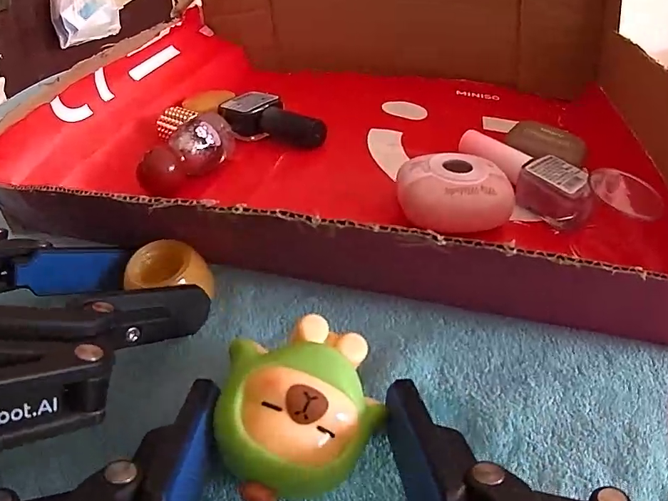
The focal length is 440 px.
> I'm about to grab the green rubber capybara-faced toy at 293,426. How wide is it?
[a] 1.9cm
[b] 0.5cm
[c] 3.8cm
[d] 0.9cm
[c]
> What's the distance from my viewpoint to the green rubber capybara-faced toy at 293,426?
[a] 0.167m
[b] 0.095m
[b]
